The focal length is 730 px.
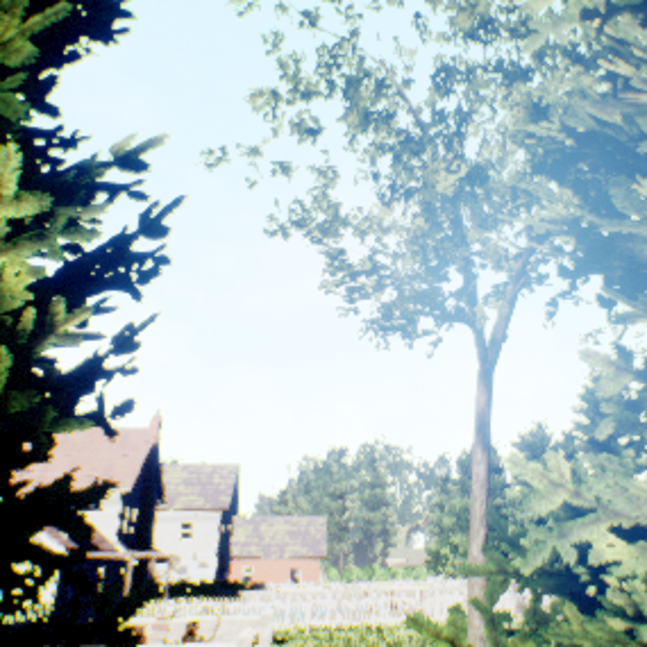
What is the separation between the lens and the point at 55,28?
361cm

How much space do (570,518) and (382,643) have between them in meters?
23.3

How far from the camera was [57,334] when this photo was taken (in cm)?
282

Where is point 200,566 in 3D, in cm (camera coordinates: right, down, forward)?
(-927, 1962, 6315)

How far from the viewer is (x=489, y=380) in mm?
22883

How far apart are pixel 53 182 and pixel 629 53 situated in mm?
3200

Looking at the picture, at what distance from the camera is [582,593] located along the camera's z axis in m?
4.07

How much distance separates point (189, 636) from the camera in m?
21.5

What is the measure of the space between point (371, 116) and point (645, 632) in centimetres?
1985

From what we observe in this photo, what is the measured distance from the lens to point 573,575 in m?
4.08

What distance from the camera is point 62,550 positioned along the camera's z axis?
35653 mm

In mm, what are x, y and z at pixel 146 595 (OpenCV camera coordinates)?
(-808, 1304, 3796)

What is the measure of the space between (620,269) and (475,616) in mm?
19287

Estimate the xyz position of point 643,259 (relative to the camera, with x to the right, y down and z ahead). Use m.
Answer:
(1.75, -0.35, 3.70)

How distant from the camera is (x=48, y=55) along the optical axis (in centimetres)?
370

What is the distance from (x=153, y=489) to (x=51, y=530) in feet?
49.8

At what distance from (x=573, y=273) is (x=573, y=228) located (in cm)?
27

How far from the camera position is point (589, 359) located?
4.05 meters
